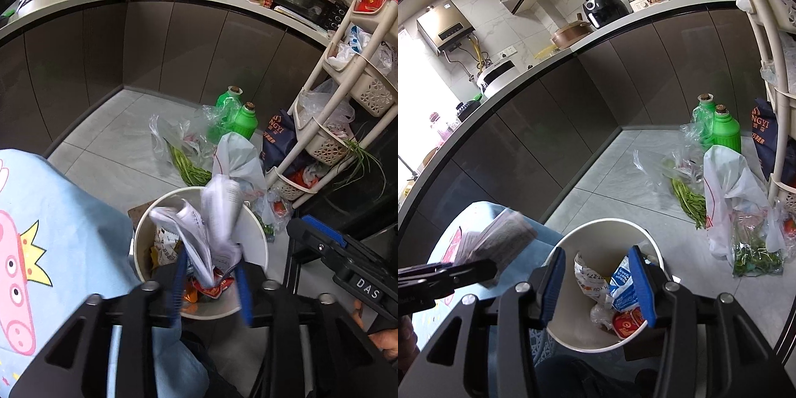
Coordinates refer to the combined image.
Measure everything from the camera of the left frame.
Can you tell how much farther the camera is from the round white plastic bin at (256, 232) than from pixel (66, 221)? -> 0.151 m.
Pixel (339, 202) is how far from the camera? -> 0.630 m.
Work out how far pixel (223, 130) is from the camera's viewpoint. -> 0.736 m.
distance from camera to pixel (198, 64)? -> 0.888 m.
So how far away from us is pixel (97, 295) in this picture? -> 0.071 m.
From the round white plastic bin at (256, 232), how far is pixel (223, 130)? -> 0.559 m.
